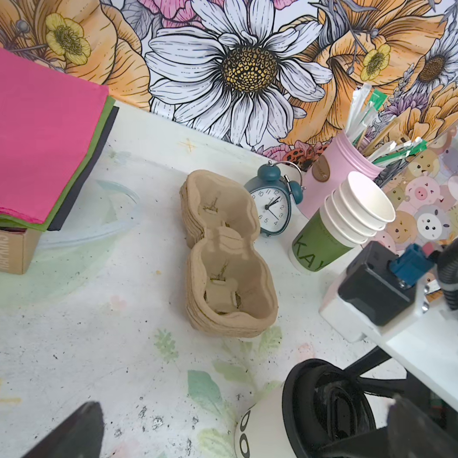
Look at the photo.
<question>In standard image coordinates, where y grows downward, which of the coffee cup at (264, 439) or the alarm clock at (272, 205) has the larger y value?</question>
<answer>The coffee cup</answer>
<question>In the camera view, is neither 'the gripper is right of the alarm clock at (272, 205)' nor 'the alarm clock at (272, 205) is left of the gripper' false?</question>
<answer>No</answer>
